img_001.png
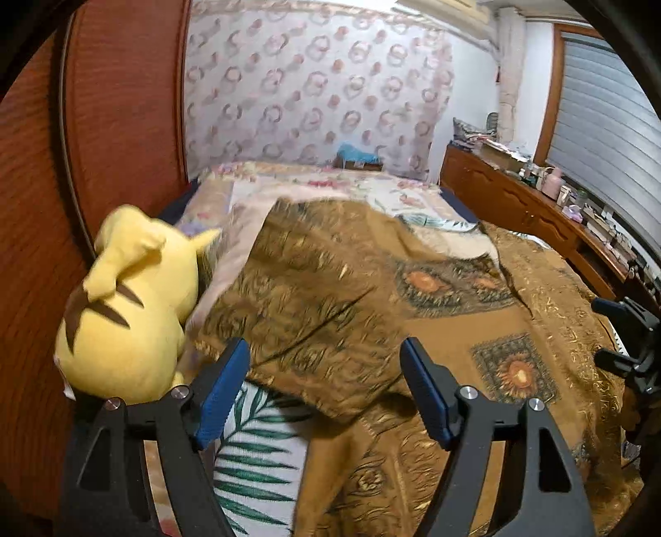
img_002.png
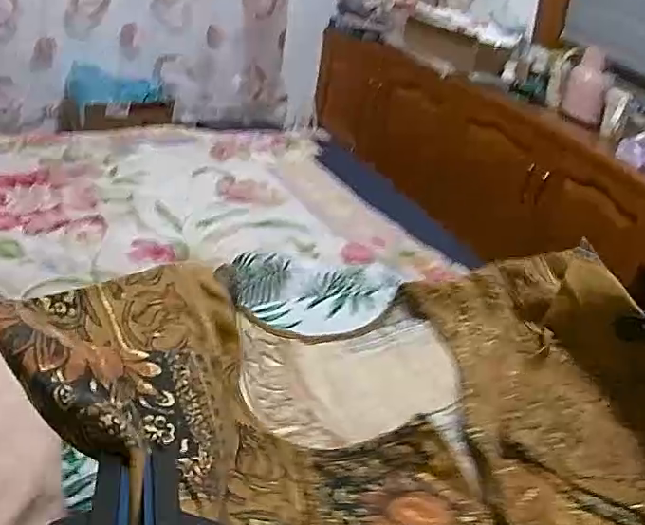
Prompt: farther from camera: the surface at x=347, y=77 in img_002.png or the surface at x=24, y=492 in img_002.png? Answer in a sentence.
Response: The surface at x=347, y=77 in img_002.png is the more distant one.

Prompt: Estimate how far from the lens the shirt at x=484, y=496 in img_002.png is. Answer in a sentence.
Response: It's roughly 0.28 m from the lens.

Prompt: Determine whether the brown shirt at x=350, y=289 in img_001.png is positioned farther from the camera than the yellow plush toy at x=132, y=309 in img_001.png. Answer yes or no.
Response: No

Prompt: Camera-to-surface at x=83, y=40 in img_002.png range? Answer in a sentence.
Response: I'd say 1.82 m.

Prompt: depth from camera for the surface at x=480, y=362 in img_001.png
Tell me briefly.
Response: Roughly 0.20 m.

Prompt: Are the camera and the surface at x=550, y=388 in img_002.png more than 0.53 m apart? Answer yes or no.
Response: No

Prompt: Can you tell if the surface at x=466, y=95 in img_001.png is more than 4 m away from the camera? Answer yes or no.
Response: No

